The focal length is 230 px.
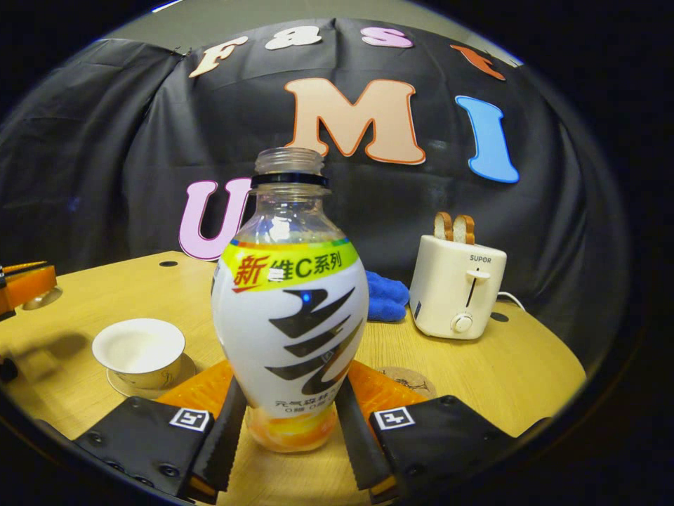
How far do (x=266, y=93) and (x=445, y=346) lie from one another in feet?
2.96

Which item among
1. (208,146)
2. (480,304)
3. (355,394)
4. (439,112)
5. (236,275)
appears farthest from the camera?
(208,146)

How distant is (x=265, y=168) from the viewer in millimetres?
81

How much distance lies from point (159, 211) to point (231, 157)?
1.354ft

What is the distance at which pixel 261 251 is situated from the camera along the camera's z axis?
6.7 cm

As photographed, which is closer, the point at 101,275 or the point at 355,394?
the point at 355,394

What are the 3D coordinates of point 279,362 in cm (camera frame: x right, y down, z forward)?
(-1.7, 4.1, 6.4)

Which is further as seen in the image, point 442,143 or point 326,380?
point 442,143

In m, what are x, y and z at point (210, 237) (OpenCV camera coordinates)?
(-0.426, -0.062, 0.678)

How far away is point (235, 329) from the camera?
2.46 inches

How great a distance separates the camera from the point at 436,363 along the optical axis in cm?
25.7

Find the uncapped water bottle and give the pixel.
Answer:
(290, 302)

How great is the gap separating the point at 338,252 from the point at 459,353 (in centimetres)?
33.2

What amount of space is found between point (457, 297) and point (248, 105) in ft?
2.76

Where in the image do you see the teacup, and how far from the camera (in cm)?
[141,351], 12.1 cm

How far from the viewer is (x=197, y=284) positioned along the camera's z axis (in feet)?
1.43

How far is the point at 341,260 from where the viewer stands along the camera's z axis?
7.5 cm

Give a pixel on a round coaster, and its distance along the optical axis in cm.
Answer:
[408,380], 21.6 cm

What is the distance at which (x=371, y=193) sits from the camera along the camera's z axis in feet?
1.86

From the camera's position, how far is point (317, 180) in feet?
0.28

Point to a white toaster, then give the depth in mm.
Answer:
(458, 292), 303 mm
